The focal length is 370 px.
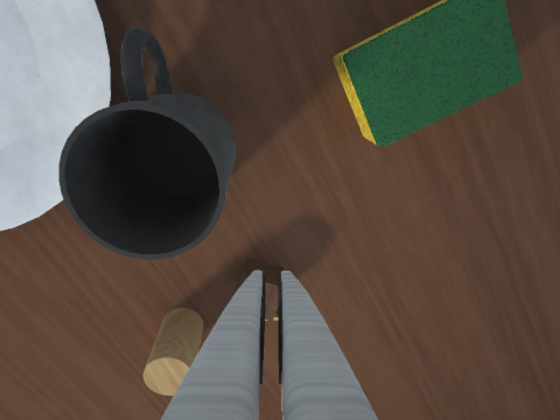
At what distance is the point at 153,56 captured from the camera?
0.226 metres

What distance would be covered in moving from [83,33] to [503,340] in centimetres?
43.7

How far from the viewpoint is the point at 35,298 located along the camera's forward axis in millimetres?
321

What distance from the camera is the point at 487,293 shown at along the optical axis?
0.345m

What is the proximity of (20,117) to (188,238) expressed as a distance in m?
0.166

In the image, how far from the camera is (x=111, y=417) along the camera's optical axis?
37.2 cm

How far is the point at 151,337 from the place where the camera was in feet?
1.121

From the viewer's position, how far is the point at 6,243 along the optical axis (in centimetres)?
30.2

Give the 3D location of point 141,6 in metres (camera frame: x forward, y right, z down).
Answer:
(0.249, -0.093, -0.136)

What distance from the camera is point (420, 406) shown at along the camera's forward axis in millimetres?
390

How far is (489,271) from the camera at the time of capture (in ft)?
1.105

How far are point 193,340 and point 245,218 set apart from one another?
108 mm

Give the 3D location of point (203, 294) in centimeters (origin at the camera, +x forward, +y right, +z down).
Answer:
(32.9, -6.8, 7.5)

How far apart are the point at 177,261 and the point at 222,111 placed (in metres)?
0.131

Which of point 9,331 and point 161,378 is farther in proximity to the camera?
point 9,331
